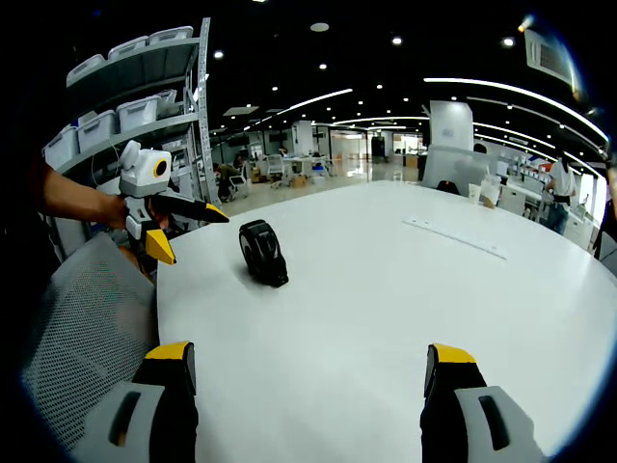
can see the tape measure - Yes.
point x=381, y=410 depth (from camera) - 124 mm.
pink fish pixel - No pink fish in this image.
